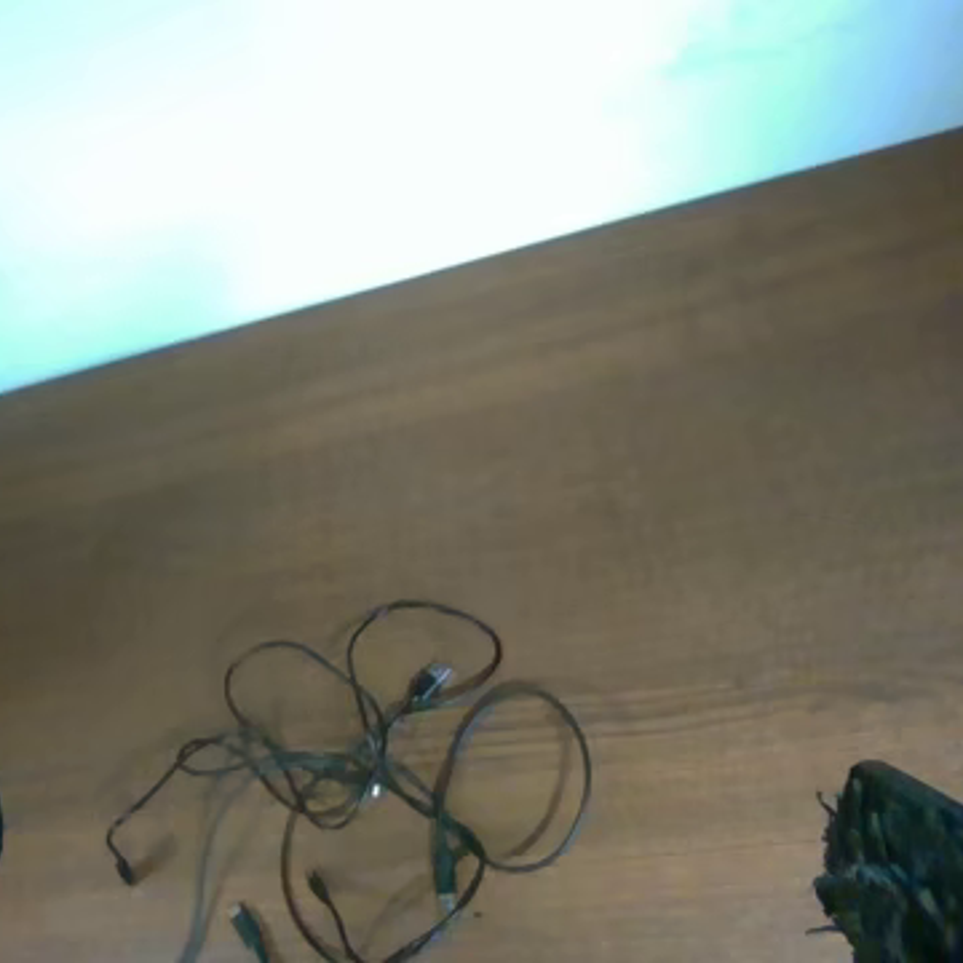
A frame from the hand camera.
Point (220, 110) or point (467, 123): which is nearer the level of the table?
point (467, 123)
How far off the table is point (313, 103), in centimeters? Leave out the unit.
19.8
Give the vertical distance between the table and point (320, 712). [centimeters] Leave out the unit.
0.0
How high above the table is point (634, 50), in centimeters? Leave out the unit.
15.9
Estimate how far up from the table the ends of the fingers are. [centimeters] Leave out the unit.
48.7
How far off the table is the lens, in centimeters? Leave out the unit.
58.2
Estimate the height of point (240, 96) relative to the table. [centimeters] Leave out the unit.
22.1
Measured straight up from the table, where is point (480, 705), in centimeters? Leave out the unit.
0.0
